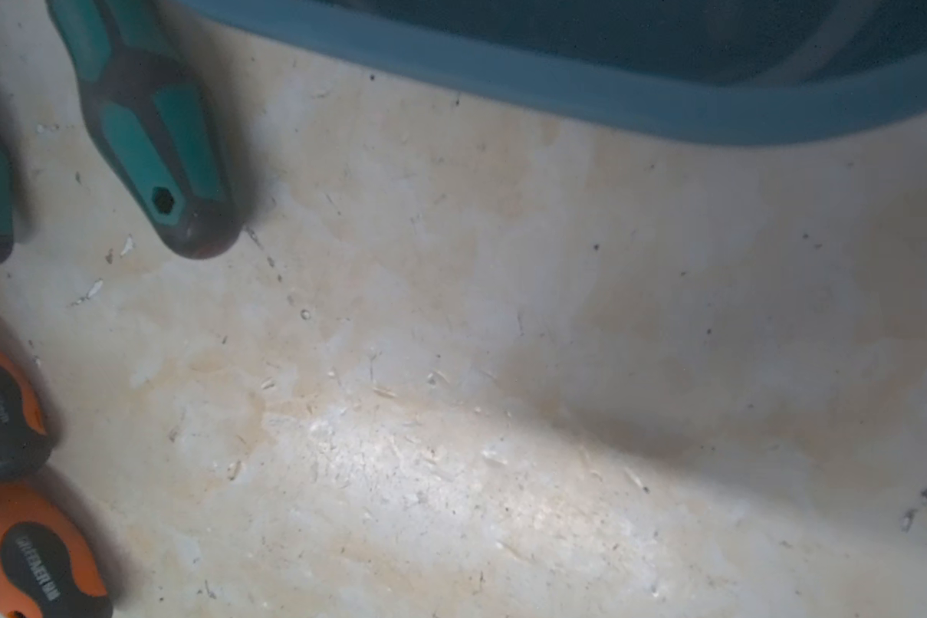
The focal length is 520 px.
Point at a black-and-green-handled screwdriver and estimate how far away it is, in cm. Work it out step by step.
Position in the image: (147, 114)
Endpoints: (76, 74), (169, 35)
Span in the image = sqrt((169 - 76)**2 + (74 - 35)**2) = 101 px
Real span ~ 2.4 cm
Depth = focal length * real span / span in the image = 520 * 2.4 / 101 = 12.4 cm
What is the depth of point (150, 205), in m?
0.13
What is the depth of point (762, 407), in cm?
12.8
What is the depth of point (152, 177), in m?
0.13
